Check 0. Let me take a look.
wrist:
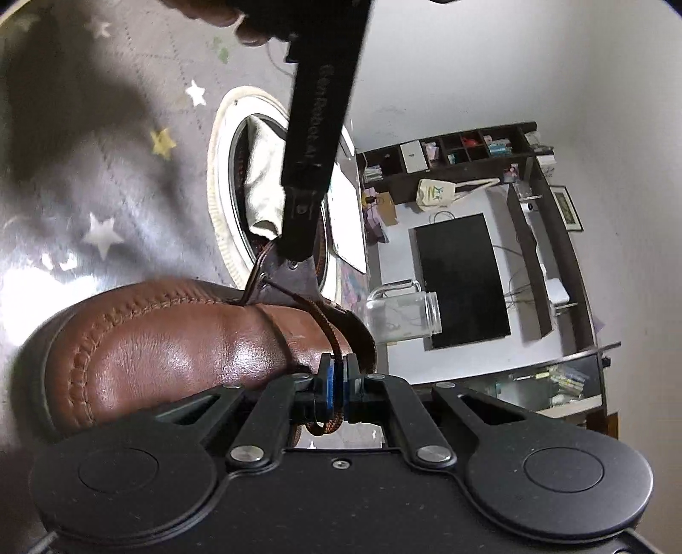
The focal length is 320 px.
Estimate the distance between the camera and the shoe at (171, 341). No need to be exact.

0.1 m

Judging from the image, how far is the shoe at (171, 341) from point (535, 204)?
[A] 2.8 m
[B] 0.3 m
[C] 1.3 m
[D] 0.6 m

A

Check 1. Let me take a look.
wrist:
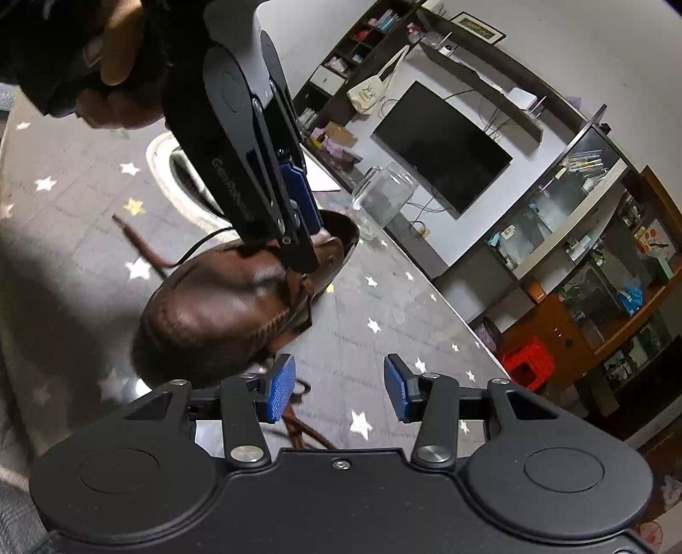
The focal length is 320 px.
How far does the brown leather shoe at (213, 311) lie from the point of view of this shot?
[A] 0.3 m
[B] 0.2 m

B

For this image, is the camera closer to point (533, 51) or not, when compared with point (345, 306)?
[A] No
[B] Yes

A

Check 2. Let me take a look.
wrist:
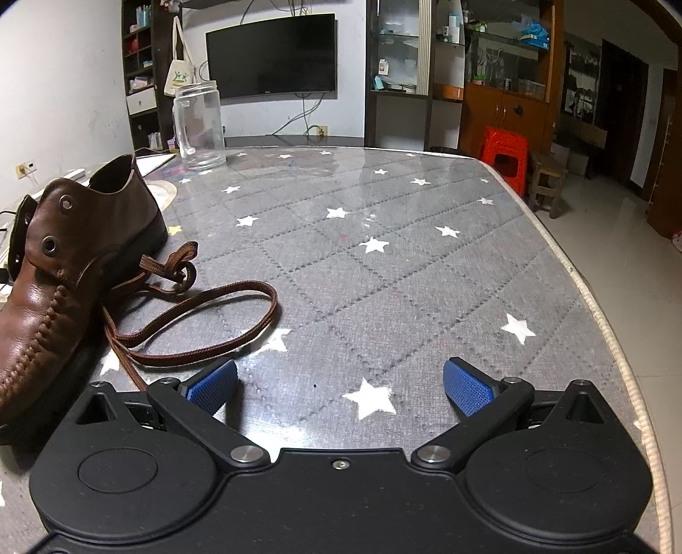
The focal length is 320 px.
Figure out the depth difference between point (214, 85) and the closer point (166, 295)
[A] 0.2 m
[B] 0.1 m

A

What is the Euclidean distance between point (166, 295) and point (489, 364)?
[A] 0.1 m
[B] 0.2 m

B

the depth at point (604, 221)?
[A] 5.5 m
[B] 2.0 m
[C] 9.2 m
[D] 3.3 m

B

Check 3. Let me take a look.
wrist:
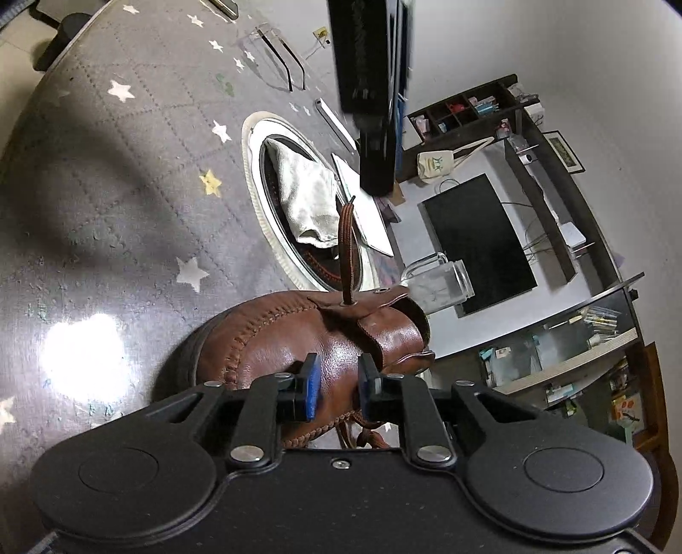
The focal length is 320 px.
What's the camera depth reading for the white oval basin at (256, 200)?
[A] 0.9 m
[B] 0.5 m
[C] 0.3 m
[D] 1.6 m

C

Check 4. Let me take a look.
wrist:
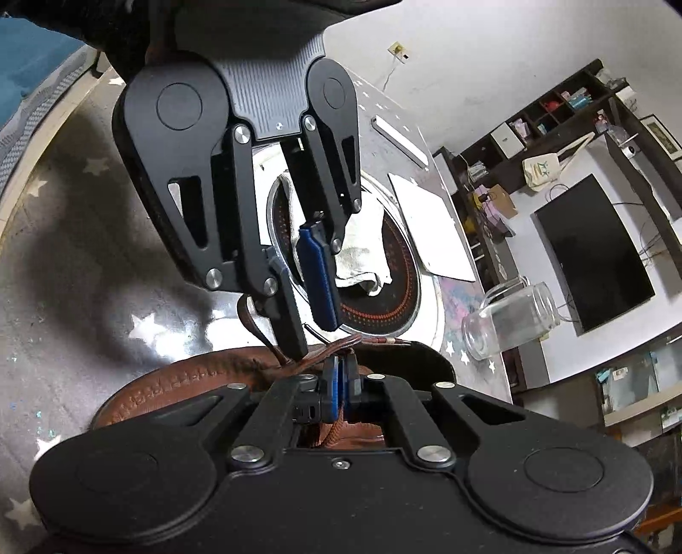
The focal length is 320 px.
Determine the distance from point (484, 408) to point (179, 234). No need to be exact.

0.1 m

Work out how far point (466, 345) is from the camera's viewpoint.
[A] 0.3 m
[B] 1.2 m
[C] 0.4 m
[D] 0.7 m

C

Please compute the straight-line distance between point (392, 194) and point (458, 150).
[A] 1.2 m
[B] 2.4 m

B

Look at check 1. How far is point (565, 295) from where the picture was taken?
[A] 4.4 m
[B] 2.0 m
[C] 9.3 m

B

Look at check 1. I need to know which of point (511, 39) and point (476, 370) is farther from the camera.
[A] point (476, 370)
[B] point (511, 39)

B

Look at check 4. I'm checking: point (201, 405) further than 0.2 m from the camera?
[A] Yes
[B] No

B

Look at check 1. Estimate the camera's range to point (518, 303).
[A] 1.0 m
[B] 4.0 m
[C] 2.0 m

C

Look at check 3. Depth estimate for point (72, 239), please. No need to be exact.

0.1 m

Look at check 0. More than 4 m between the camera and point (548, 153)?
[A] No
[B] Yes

A

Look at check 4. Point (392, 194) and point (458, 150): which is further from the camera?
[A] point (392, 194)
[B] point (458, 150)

B

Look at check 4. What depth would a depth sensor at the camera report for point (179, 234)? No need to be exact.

0.1 m

